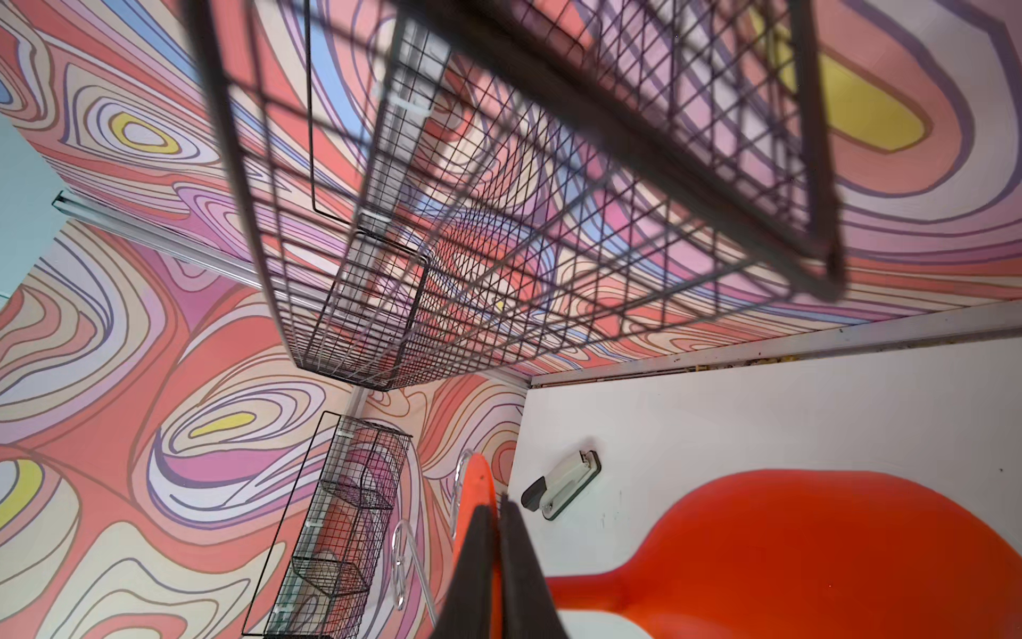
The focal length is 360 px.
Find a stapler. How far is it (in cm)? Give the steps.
Position in the image: (555, 489)
Edge pixels: (533, 510), (593, 450)
Apparent span = √((593 − 533)² + (510 − 450)²) = 85 px
Real span ≈ 14.5 cm
Depth = focal length × real span / apparent span = 360 × 14.5 / 85 = 61.4 cm
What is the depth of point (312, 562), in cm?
65.7
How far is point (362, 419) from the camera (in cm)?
76.6
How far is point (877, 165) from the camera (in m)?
0.227
